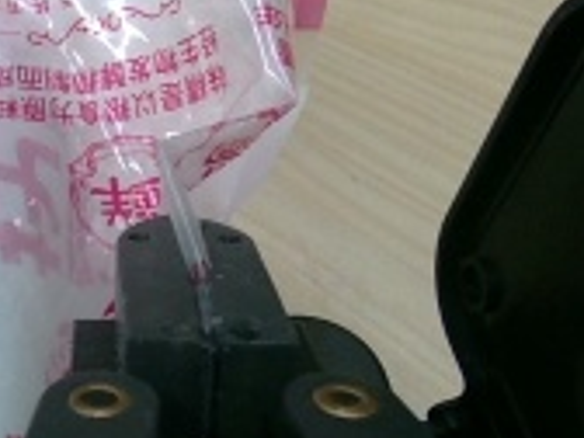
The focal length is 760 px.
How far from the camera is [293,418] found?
0.07 metres

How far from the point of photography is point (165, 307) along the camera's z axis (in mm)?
88

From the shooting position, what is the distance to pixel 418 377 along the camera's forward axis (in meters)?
0.24

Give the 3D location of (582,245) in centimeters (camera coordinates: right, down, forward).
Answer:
(3.9, 0.4, 11.5)

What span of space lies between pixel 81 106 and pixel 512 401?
0.310 ft

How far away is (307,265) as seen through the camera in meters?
0.27

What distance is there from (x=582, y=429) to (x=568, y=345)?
20mm

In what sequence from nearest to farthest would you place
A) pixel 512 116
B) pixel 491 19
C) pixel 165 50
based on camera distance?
pixel 512 116, pixel 165 50, pixel 491 19

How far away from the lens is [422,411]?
0.774 ft

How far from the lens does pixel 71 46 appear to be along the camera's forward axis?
152mm

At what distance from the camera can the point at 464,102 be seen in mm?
311

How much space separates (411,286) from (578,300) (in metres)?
0.14

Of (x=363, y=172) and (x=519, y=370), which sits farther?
(x=363, y=172)

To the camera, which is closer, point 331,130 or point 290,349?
point 290,349

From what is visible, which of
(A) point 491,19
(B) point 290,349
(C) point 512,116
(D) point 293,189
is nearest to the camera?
(B) point 290,349

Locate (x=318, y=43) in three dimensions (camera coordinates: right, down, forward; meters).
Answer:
(0.009, -0.074, 0.333)

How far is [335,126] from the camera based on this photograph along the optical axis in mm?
305

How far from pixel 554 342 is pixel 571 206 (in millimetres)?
22

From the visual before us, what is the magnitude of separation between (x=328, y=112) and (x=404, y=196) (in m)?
0.05

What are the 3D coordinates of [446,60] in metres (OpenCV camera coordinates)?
(0.059, -0.063, 0.325)

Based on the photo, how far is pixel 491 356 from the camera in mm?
140

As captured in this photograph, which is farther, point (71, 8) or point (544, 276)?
point (71, 8)
